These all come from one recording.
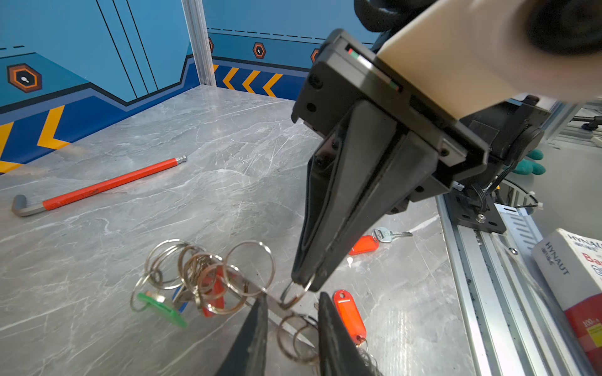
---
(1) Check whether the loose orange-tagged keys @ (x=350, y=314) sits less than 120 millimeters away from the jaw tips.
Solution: Nope
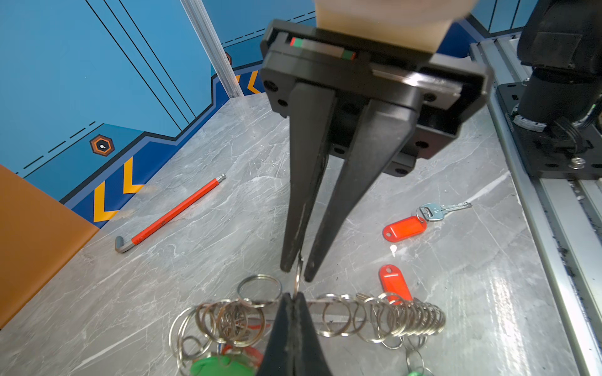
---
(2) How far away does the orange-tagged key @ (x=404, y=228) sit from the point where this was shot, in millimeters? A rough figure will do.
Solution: About 249 millimeters.
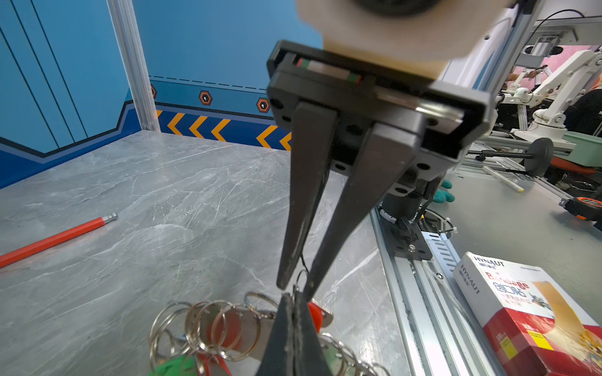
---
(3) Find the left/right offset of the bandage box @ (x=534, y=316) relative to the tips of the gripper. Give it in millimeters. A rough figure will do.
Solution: About 267 millimeters right, I think.
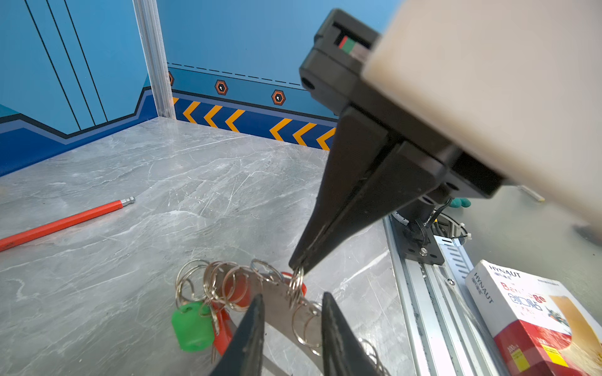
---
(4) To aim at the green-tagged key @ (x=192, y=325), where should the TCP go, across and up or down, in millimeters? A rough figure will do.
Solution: Shift 62 millimeters left and 45 millimeters down.
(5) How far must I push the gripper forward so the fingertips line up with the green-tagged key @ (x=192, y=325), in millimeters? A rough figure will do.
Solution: 20 millimeters forward.
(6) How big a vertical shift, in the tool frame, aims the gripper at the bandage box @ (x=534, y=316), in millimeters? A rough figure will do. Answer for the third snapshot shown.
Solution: Jog 138 millimeters down.
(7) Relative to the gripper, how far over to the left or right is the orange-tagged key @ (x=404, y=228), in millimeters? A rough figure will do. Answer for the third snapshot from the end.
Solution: My estimate is 133 millimeters right.
